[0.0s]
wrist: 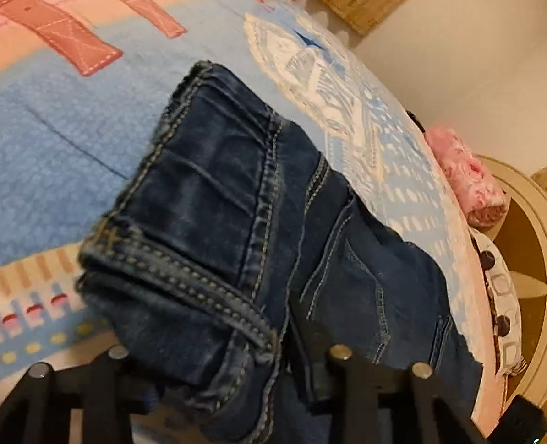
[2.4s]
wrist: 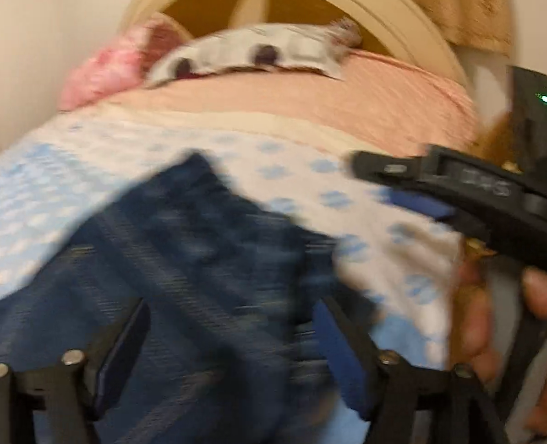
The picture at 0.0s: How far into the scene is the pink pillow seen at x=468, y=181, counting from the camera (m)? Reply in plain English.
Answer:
The pink pillow seen at x=468, y=181 sits about 1.09 m away.
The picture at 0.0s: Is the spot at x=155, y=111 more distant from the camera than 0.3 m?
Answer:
No
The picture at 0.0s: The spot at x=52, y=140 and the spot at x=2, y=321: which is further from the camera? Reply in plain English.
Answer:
The spot at x=52, y=140 is more distant.
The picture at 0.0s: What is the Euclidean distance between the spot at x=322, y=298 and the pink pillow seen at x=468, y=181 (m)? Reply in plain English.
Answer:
I get 1.31 m.
